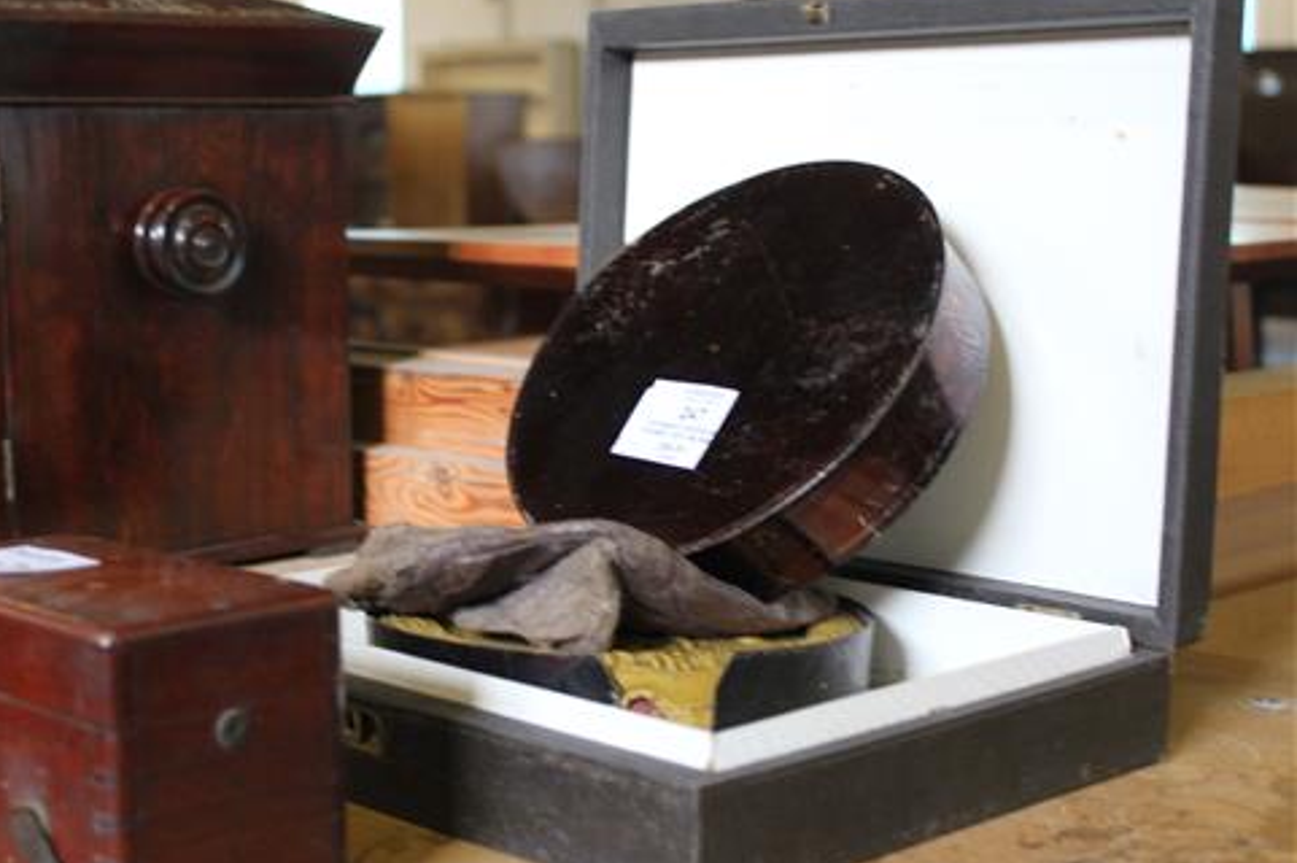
> What is the maximum extent of the circular leather lid located at <745, 330>? (Unit: feet) Return JSON.
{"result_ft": 0.7}
